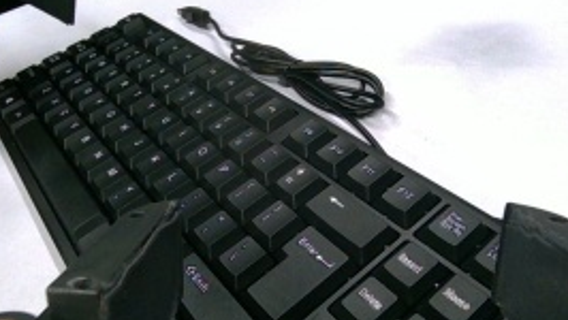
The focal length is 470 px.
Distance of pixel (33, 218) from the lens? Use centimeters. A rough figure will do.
24
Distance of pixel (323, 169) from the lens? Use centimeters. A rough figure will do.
20
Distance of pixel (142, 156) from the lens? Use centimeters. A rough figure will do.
23
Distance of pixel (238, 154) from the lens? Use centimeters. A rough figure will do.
21
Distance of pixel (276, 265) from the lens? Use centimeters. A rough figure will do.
17
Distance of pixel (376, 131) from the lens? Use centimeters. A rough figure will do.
24
